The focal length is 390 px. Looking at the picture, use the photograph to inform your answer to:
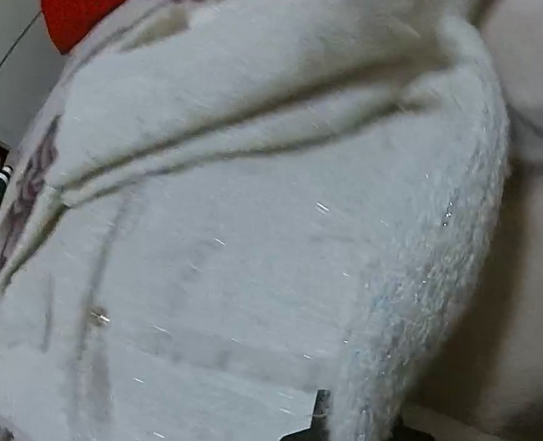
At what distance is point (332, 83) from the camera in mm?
223

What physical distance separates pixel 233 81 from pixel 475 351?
220mm

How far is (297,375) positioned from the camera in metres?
0.157

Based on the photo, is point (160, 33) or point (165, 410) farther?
point (160, 33)

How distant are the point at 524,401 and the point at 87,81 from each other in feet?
1.700

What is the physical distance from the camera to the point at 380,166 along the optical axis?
7.17 inches

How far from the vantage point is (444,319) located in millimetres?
100

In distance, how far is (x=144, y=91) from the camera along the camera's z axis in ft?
1.039

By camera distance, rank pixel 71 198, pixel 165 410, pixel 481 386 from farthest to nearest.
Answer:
pixel 71 198
pixel 165 410
pixel 481 386

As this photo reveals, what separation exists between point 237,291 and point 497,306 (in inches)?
4.86

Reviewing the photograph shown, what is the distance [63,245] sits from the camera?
1.139 feet

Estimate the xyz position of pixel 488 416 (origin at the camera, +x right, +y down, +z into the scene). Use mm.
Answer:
(81, 73, 114)

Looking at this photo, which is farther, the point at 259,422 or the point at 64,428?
the point at 64,428

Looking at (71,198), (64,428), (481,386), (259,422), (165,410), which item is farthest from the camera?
(71,198)

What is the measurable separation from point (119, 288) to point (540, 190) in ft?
0.862

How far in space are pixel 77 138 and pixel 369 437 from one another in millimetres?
406

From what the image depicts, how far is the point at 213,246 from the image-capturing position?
0.713 ft

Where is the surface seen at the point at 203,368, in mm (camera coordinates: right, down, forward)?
(-38, 74, 187)

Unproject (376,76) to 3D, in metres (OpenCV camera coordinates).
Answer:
(0.057, -0.087, 0.211)

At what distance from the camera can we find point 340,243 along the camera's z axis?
17.1cm

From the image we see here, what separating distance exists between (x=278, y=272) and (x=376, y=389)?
0.098 m

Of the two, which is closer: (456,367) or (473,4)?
(456,367)

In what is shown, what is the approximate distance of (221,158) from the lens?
25.9 centimetres
